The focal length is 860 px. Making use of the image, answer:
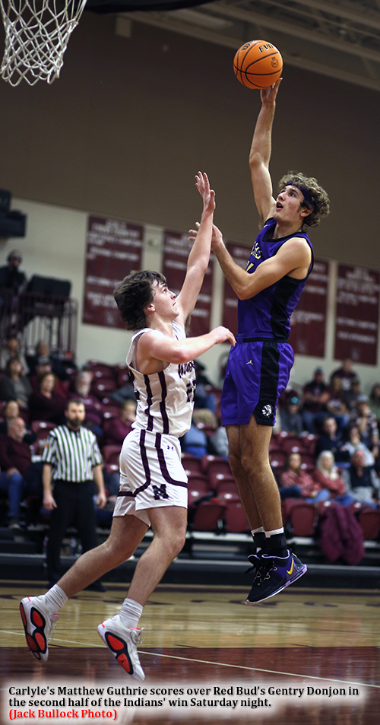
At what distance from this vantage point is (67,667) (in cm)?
414

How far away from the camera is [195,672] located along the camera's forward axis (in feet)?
13.7

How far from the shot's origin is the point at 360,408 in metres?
16.3

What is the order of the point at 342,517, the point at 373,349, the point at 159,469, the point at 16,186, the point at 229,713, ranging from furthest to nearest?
the point at 373,349, the point at 16,186, the point at 342,517, the point at 159,469, the point at 229,713

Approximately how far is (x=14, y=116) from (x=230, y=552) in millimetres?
8995

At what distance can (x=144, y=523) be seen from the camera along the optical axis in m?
4.25

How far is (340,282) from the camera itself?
64.9ft

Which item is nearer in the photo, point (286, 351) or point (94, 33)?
point (286, 351)

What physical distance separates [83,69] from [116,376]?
5.91m

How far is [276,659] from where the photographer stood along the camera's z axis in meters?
4.79

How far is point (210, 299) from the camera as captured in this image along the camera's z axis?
59.0 feet

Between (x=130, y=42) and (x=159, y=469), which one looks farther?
(x=130, y=42)

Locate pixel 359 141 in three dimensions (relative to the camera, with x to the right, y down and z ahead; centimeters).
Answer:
(391, -511, 1997)

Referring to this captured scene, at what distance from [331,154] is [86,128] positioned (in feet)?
19.9

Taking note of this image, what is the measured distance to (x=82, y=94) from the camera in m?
16.3

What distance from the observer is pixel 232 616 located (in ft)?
24.4

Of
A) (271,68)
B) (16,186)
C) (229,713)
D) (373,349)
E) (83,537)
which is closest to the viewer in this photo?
(229,713)

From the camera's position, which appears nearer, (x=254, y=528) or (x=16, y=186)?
(x=254, y=528)

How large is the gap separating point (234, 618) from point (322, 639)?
1.43 metres

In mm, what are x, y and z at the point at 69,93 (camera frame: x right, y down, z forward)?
(-2258, -5029, 16203)

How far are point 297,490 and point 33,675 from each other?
8185 mm

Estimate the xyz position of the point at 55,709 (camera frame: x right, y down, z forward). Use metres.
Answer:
(-0.51, 1.32, 3.29)

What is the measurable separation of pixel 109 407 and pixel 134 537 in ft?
29.8
